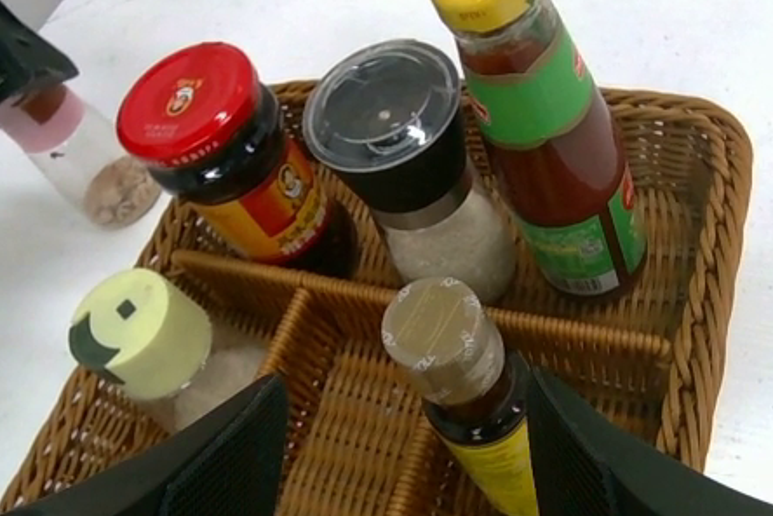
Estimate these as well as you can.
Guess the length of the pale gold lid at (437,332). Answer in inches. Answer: 1.4 inches
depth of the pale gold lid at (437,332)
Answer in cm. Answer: 18.0 centimetres
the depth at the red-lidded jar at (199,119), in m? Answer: 0.280 metres
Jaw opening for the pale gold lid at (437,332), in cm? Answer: 2.5 centimetres
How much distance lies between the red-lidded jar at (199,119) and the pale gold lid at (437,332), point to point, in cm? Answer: 16.2 centimetres
